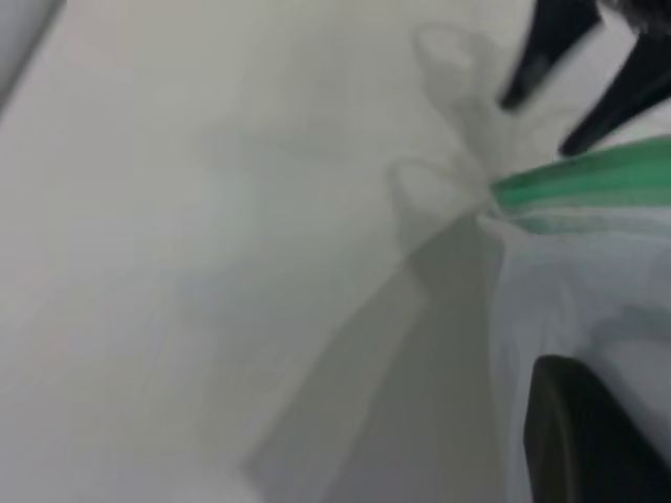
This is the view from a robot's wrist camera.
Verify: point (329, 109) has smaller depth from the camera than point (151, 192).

no

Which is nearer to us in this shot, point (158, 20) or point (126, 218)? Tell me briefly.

Of point (158, 20) and point (126, 218), the camera is closer to point (126, 218).

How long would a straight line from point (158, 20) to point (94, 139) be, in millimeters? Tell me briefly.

From point (158, 20) to point (94, 139) it is 95 millimeters.

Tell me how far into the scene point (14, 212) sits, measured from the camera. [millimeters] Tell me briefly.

In camera coordinates, point (14, 212) has a depth of 302 millimeters.

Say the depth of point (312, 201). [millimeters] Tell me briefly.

Point (312, 201) lies at roughly 346 millimeters from the camera.

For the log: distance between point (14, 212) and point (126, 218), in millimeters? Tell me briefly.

A straight line from point (14, 212) to point (126, 218) would be 49 millimeters long.

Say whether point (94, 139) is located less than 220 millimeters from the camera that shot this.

no

